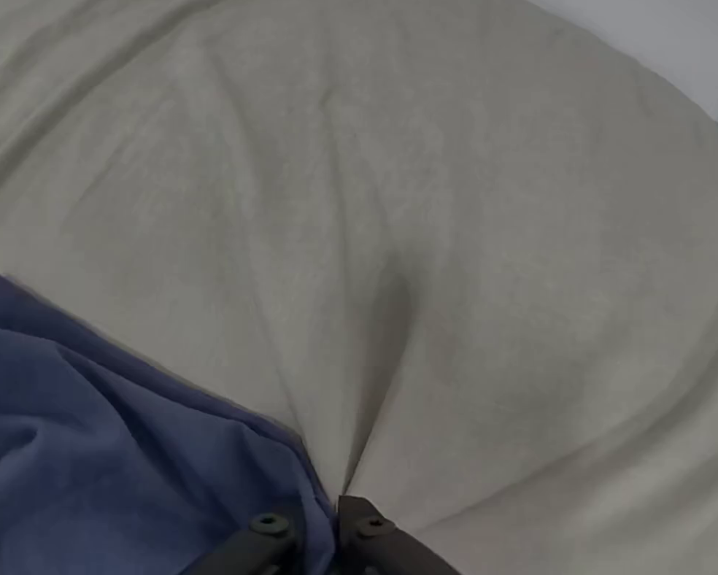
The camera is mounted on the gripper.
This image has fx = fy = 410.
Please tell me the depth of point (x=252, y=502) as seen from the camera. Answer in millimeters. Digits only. 104
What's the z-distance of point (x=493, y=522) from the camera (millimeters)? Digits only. 121
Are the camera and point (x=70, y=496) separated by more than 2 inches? Yes
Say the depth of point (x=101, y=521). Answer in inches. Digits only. 3.6
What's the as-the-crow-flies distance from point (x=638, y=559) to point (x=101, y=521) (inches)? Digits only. 7.9
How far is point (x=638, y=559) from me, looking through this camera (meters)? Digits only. 0.121
